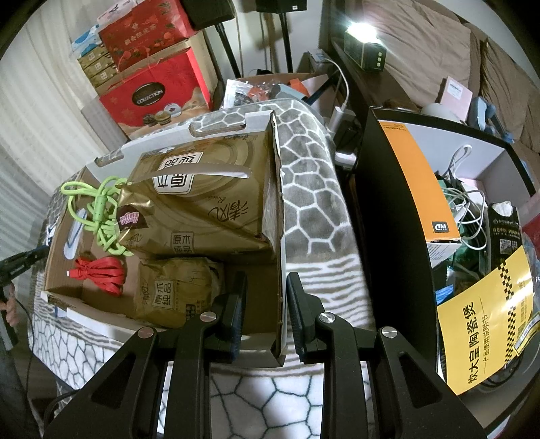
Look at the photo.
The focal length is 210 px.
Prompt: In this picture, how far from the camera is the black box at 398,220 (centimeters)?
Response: 13.5 cm

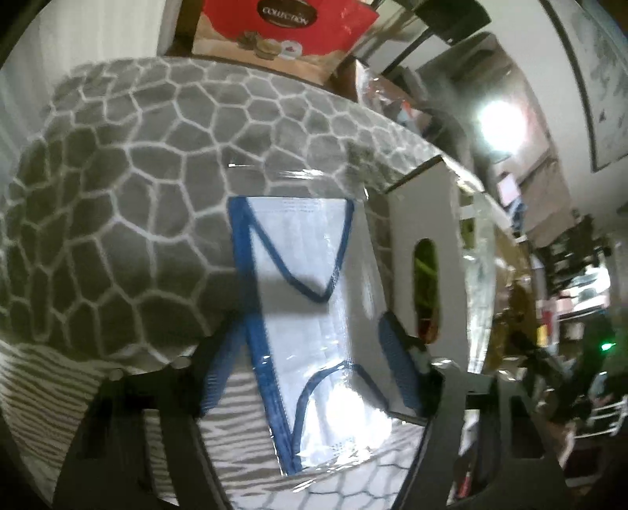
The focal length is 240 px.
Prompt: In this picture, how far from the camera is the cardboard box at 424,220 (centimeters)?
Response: 15.5 cm

